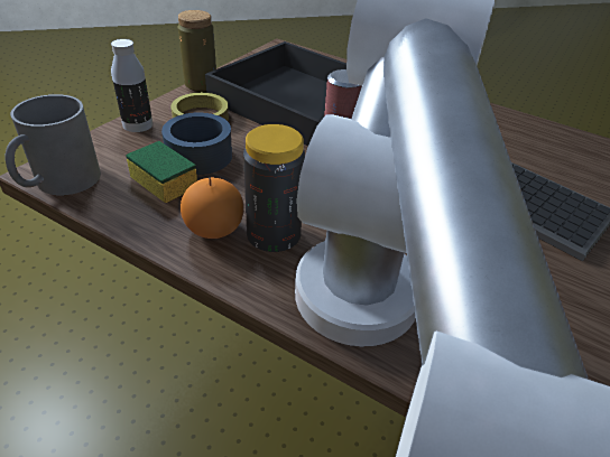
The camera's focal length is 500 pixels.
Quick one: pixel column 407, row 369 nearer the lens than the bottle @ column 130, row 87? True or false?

true

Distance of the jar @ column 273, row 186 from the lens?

21.6 inches

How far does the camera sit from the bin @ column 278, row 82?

38.5 inches

